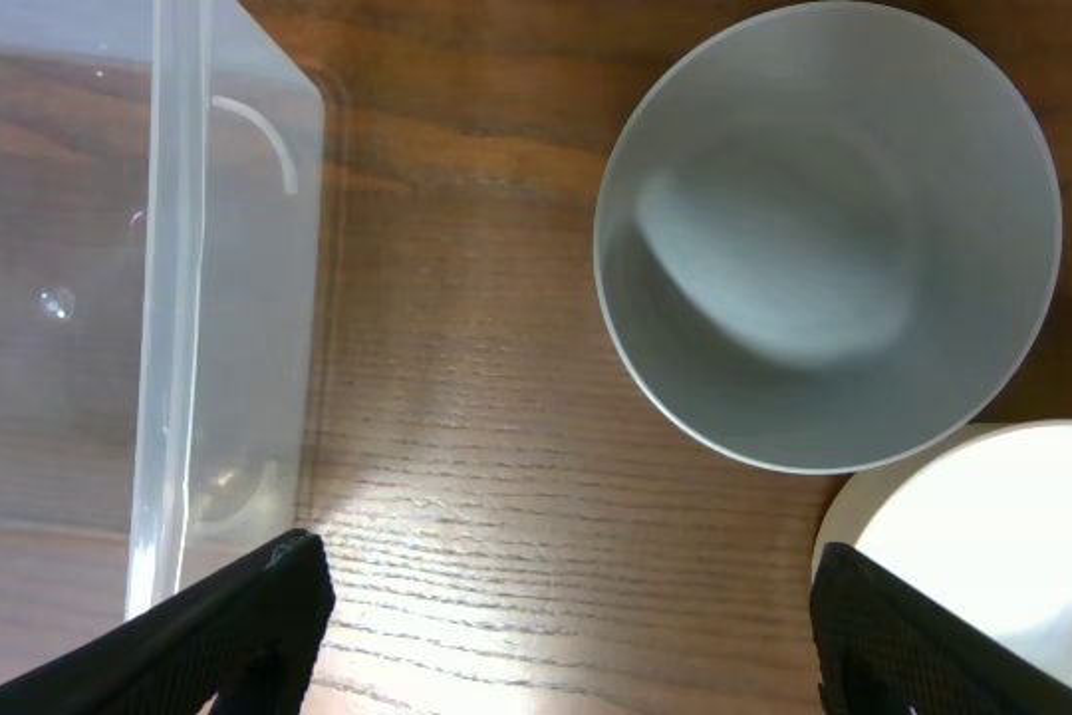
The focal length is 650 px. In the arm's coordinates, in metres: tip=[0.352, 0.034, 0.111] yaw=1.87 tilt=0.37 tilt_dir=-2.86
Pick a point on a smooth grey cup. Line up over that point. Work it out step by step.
Smooth grey cup: pixel (830, 215)
Where the gripper would land: (560, 435)
Error right in the image ≈ 0.087 m
Error up in the image ≈ 0.074 m
Image right, in the arm's axes = (cos(yaw), sin(yaw)) = (cos(1.87), sin(1.87)) = (-0.295, 0.956)
Image up, in the arm's axes = (-sin(yaw), cos(yaw)) = (-0.956, -0.295)
Move = error right × image right + error up × image up = 0.087 × (-0.295, 0.956) + 0.074 × (-0.956, -0.295) = (-0.096, 0.061) m
Goal = tip + move = (0.352, 0.034) + (-0.096, 0.061) = (0.256, 0.095) m
Length of the move = √((-0.096)² + 0.061²) = 0.114 m
Lined up to begin with (within 0.02 m)? 0.114 ≥ 0.02, so no
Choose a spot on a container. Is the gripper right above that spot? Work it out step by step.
Container: pixel (128, 112)
Where the gripper would land: (560, 435)
Error right in the image ≈ -0.143 m
Error up in the image ≈ 0.106 m
Image right, in the arm's axes = (cos(yaw), sin(yaw)) = (cos(1.87), sin(1.87)) = (-0.295, 0.956)
Image up, in the arm's axes = (-sin(yaw), cos(yaw)) = (-0.956, -0.295)
Move = error right × image right + error up × image up = -0.143 × (-0.295, 0.956) + 0.106 × (-0.956, -0.295) = (-0.059, -0.168) m
Goal = tip + move = (0.352, 0.034) + (-0.059, -0.168) = (0.293, -0.134) m
Length of the move = √((-0.059)² + (-0.168)²) = 0.178 m
Lined up (within 0.02 m)? 0.178 ≥ 0.02, so no
